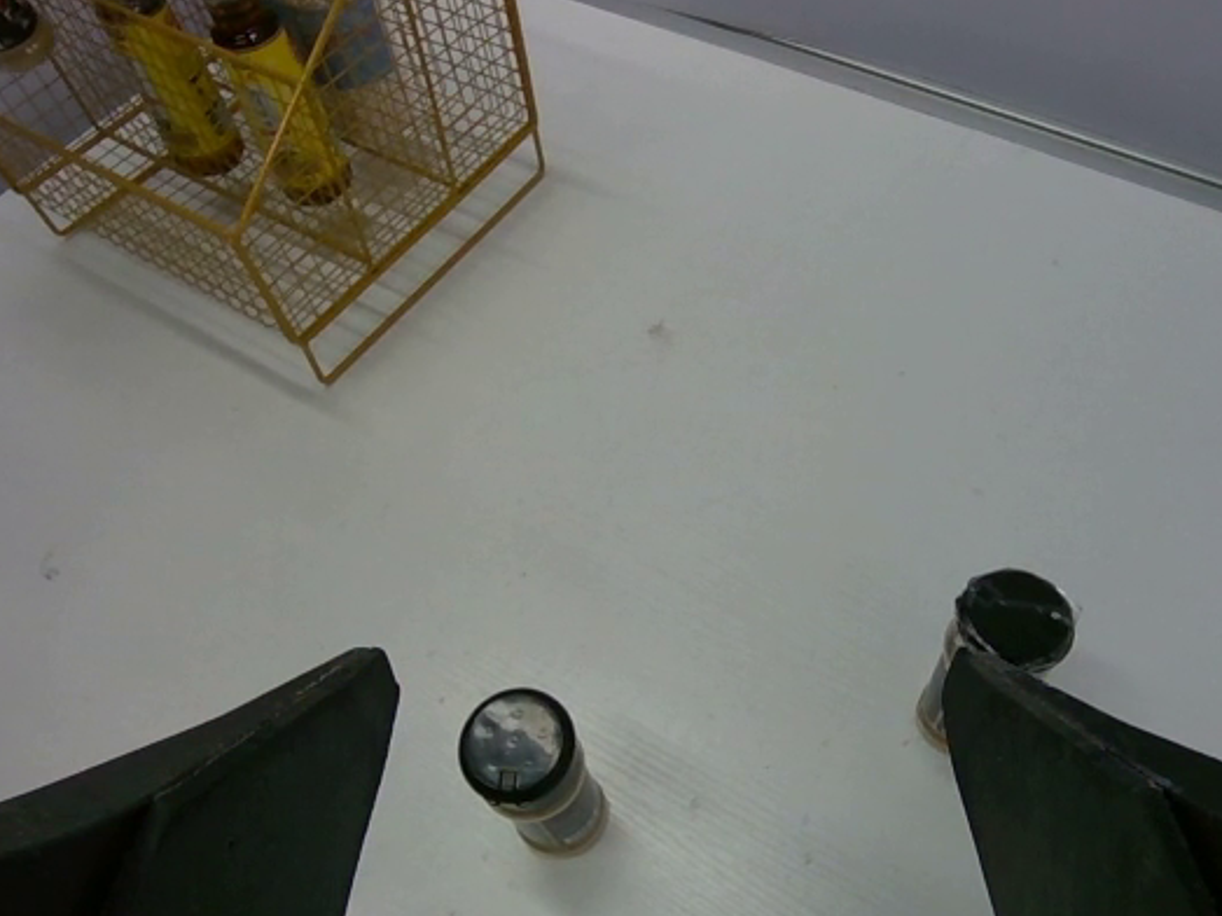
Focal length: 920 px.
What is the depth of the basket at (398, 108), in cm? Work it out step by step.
True span ≈ 32.9 cm
Edges: (8, 182), (533, 182)
Span in pixels = 533 − 8 = 525 px
Depth = focal length × true span / span in pixels = 920 × 32.9 / 525 = 57.7 cm
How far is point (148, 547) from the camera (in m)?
0.486
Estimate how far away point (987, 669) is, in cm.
12.9
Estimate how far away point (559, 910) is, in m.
0.383
